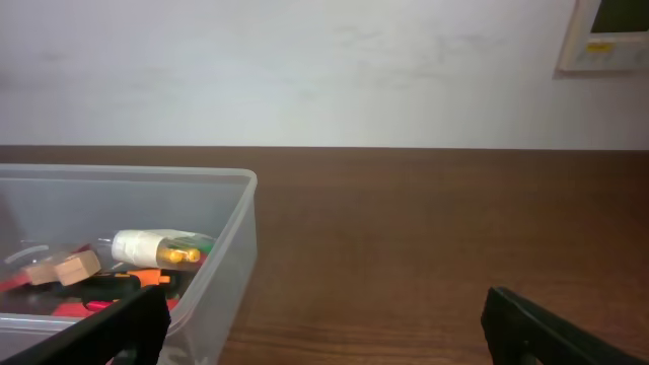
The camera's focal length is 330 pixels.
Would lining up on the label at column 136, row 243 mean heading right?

No.

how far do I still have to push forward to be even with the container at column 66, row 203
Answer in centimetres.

Looks like 24.7 cm.

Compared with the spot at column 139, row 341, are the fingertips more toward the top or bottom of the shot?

The fingertips are closer to the top edge than the spot at column 139, row 341.

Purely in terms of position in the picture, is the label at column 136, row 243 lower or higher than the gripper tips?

The label at column 136, row 243 is higher in the picture.

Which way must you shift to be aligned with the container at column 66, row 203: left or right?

Left.

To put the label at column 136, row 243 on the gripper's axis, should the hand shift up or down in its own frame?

Go down.

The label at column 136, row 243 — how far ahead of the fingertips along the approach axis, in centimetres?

17.4 cm in the pointing direction.

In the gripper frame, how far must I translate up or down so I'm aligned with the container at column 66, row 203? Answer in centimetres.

Go 10.2 cm down.

